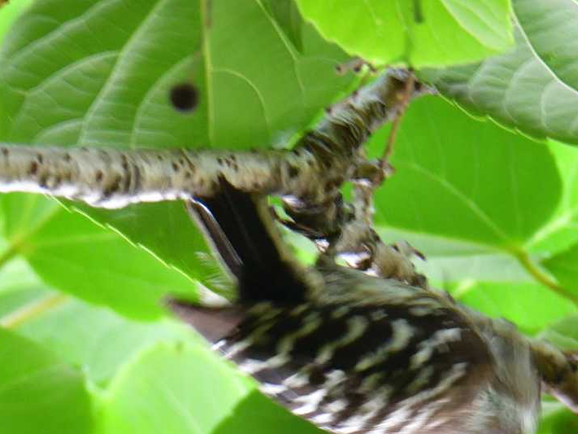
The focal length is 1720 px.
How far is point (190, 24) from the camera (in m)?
0.48
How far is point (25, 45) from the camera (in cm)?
47.2
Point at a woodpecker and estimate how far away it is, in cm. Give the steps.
Location: (361, 344)
Edges: (191, 211), (534, 427)
Size in pixels = √((534 - 191)² + (427 - 211)²) = 405 px
Real size ≈ 11.4 cm
Distance from the camera = focal length × real size / size in pixels = 1720 × 11.4 / 405 = 48.4 cm
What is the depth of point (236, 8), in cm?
47.8
